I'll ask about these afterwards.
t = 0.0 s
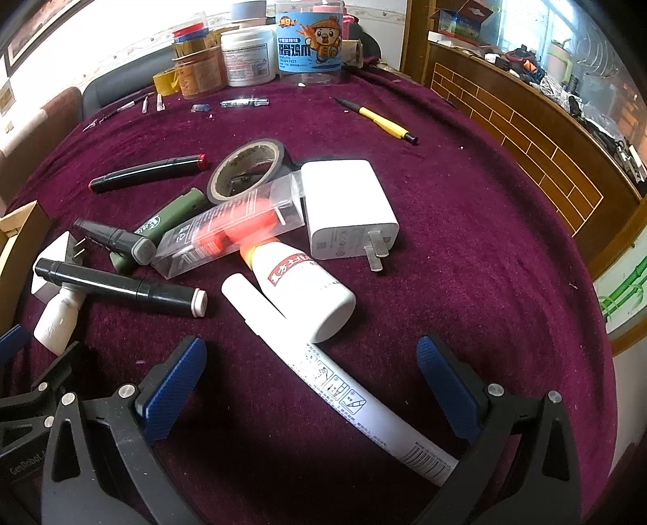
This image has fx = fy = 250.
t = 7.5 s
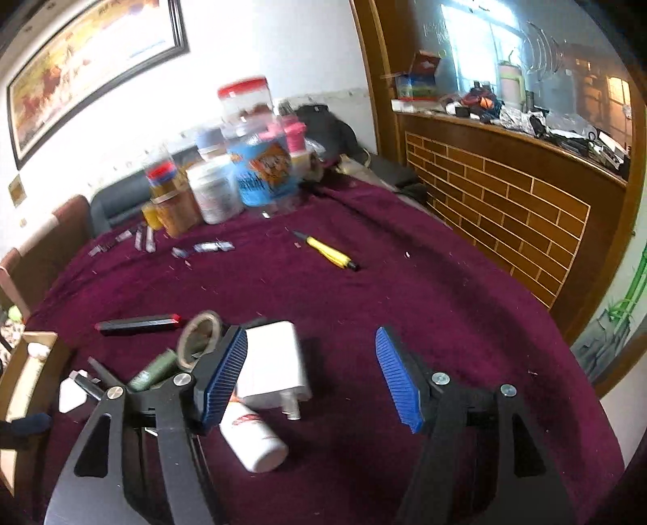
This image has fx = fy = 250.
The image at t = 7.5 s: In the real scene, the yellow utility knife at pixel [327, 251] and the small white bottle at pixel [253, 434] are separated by 20.7 centimeters, point to point.
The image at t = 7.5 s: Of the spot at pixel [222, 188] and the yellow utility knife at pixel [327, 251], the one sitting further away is the spot at pixel [222, 188].
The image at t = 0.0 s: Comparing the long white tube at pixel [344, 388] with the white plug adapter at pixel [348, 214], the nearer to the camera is the long white tube.
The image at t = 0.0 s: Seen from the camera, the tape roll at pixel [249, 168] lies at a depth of 16.5 centimeters.
